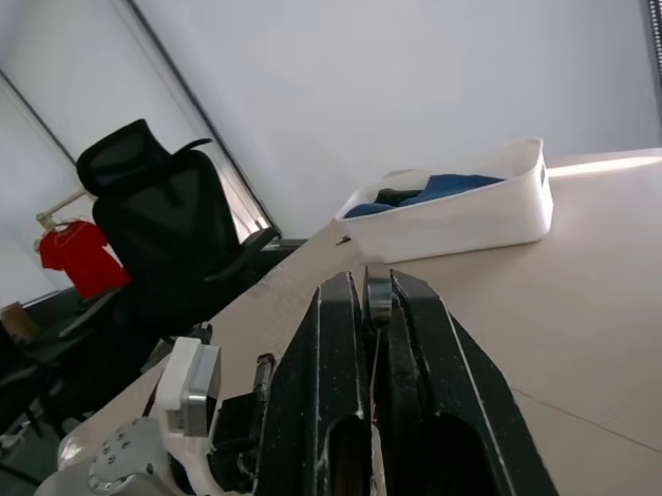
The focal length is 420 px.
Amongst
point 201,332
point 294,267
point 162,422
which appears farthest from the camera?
point 294,267

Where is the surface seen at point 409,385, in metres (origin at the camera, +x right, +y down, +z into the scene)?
(0.011, 0.020, 0.061)

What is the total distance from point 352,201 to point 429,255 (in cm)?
14.8

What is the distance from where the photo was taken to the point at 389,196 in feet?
1.842

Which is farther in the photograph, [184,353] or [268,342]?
[268,342]

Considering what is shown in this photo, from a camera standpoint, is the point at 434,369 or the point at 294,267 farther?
the point at 294,267

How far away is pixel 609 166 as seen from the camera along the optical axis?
0.503m

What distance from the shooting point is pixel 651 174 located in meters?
0.449

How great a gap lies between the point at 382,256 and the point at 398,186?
0.102 meters

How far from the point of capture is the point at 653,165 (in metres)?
0.463

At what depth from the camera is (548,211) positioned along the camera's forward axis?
43.1 centimetres

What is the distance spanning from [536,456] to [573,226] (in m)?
0.451

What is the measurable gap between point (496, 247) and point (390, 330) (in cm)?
43.4

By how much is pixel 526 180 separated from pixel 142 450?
0.388 metres

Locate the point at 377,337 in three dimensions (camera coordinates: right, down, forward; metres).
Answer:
(0.008, 0.015, 0.071)

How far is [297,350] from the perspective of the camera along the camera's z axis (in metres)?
0.070

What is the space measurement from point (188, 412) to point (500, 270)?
34.0 cm

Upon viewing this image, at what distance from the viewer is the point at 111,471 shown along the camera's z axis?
0.253m

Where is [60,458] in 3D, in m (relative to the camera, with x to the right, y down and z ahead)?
(-0.367, 0.287, 0.554)

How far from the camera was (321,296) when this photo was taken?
8.2 centimetres

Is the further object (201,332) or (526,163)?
(526,163)

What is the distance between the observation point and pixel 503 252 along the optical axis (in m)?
0.459

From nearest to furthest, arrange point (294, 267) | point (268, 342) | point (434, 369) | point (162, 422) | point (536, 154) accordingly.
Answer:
point (434, 369) → point (162, 422) → point (536, 154) → point (268, 342) → point (294, 267)
